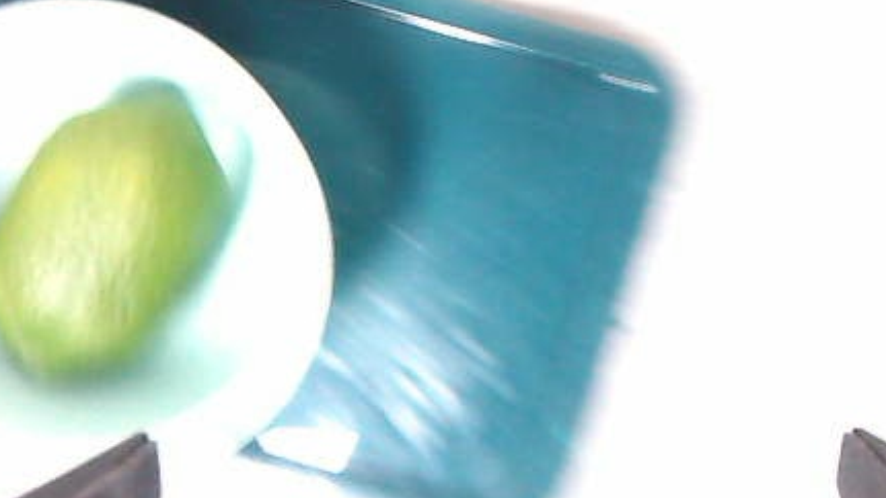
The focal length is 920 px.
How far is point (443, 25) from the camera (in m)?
0.28
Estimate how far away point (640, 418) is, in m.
0.29
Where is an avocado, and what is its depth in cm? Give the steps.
Location: (103, 237)
Endpoints: (9, 353), (193, 115)
Span in pixels = √((193 − 9)² + (353 − 115)²) = 301 px
True span ≈ 7.9 cm
Distance = focal length × true span ÷ span in pixels = 920 × 7.9 ÷ 301 = 24.1 cm
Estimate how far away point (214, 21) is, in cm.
27.8
